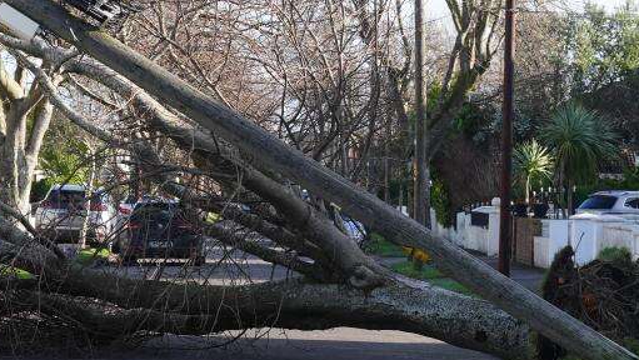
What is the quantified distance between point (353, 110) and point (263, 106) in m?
3.93

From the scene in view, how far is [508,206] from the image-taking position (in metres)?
28.9

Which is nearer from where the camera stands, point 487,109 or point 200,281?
point 200,281

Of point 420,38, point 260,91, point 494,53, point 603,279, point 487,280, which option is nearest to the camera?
point 487,280

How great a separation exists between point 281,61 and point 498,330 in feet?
20.2

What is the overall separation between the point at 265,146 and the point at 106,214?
18.4 feet

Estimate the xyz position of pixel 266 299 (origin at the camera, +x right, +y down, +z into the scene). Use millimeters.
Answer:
(-614, 1393, 17800)

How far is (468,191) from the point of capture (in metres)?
55.7

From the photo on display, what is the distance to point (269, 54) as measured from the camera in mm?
23526

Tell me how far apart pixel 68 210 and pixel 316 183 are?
481 cm

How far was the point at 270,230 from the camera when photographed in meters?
17.9

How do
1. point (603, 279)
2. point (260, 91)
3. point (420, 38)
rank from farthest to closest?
point (420, 38), point (260, 91), point (603, 279)

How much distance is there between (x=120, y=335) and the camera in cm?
1827

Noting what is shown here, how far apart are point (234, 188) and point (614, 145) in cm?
3495

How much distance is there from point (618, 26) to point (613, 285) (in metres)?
46.6

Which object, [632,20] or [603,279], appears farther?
[632,20]

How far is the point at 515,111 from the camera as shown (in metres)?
55.3

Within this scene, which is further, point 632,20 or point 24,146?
point 632,20

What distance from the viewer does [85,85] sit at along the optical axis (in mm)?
22351

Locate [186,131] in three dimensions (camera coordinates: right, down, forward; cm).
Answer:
(-150, -54, 1716)

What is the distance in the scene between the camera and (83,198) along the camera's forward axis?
1949cm

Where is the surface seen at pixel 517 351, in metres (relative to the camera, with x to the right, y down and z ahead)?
(2.20, 1.91, 17.05)

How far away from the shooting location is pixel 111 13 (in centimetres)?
1526
